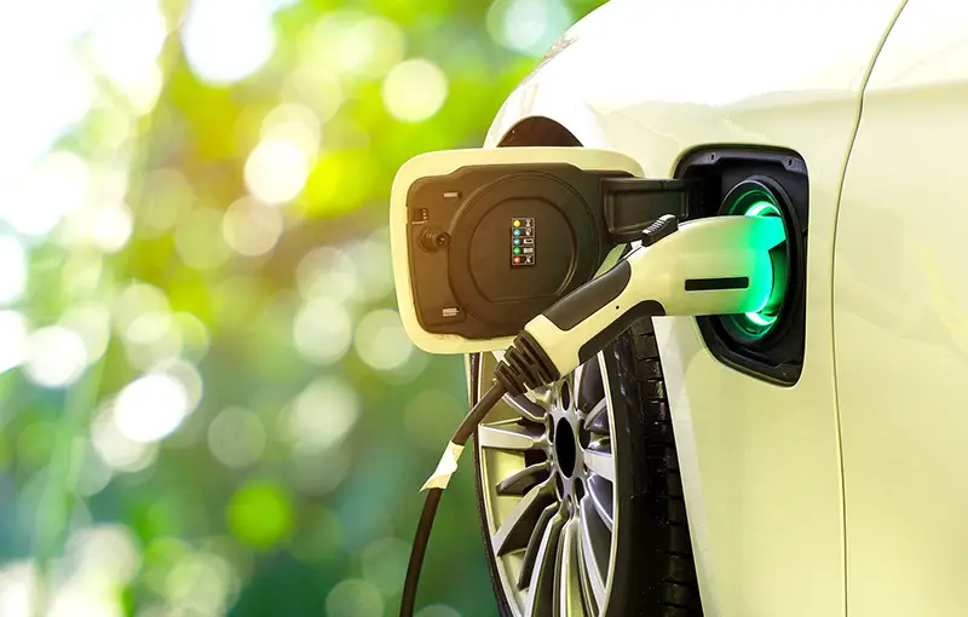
### How far off is the wheel spoke near (593, 551) from whoever took this picture, in cm? Answer in JSON.
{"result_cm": 145.0}

### How much length does the black plastic trim near (796, 220) have, in cm? Answer in JSON.
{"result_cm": 19.7}

### Not the length, the width: how wide is the wheel spoke near (593, 551), in cm? Answer in JSON.
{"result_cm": 3.0}

